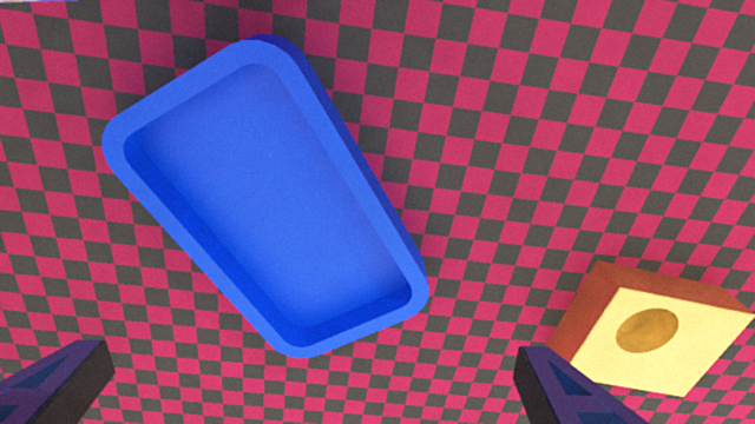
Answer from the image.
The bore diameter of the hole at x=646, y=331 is 2.8 centimetres.
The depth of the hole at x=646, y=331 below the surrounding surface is 1.4 centimetres.
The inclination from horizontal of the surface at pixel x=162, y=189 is 90°.
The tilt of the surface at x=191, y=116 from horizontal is 0°.
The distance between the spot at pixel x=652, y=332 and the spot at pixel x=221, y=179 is 21.3 centimetres.
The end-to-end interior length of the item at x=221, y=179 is 11.6 centimetres.
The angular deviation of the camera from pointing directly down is 28°.
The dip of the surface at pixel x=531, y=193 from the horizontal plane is 0°.
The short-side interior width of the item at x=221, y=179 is 6.5 centimetres.
